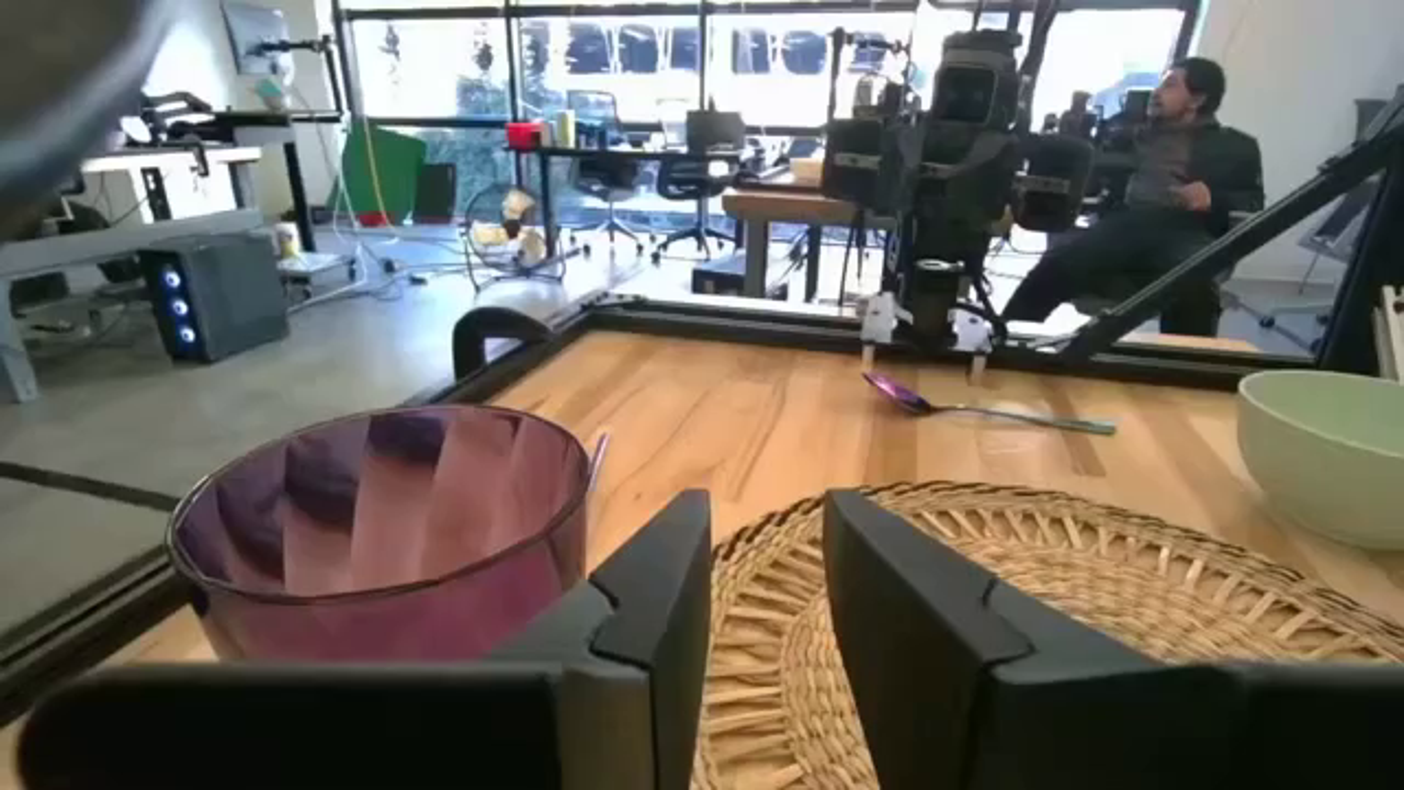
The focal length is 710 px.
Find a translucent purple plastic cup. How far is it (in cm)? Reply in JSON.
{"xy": [378, 545], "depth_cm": 20.0}
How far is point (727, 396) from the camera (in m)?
0.644
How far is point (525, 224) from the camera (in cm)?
500.3
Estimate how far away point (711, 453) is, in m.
0.535
